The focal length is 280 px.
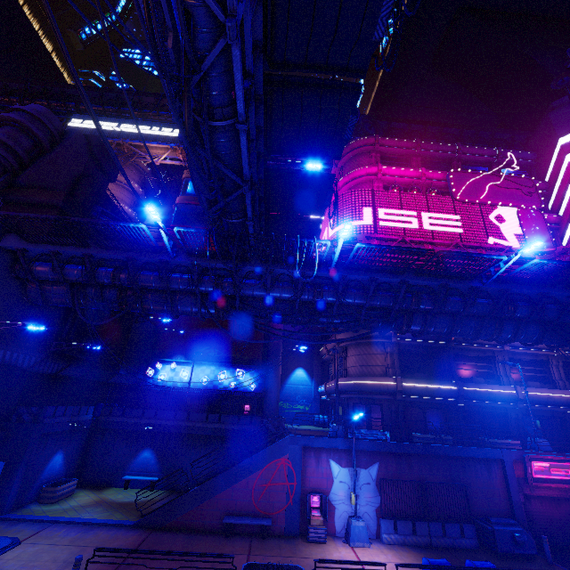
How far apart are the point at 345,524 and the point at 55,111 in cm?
6348

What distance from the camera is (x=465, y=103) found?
60.6 m

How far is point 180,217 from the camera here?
38.4 metres

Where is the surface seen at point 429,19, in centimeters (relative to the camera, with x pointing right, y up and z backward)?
(2484, 4562, -4891)

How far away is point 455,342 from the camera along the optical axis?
83.3ft

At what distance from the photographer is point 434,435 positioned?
1762 centimetres

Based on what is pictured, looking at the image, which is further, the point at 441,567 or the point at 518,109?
the point at 518,109

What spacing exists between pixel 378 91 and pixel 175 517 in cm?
8360

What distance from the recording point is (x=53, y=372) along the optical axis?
64.8 feet

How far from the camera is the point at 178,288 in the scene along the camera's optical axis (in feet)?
46.4

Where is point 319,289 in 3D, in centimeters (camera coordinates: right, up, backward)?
(172, -20, -1433)

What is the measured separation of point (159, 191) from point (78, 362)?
4078 cm

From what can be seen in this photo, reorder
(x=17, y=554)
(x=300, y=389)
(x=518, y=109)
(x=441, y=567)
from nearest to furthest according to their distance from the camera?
(x=441, y=567) < (x=17, y=554) < (x=300, y=389) < (x=518, y=109)

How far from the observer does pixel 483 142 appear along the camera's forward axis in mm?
44969

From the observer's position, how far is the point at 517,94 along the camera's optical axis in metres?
45.5

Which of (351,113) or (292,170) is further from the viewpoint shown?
(292,170)

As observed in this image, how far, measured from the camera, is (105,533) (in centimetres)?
1384

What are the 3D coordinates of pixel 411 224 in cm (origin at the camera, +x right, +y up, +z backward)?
(1266, 604, -2864)

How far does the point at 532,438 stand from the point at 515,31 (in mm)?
59255

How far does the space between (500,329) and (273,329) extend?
1221 centimetres

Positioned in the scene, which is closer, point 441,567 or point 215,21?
point 215,21

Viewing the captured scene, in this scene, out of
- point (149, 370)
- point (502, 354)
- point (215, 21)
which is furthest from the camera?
point (149, 370)

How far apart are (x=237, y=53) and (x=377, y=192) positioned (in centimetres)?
2577
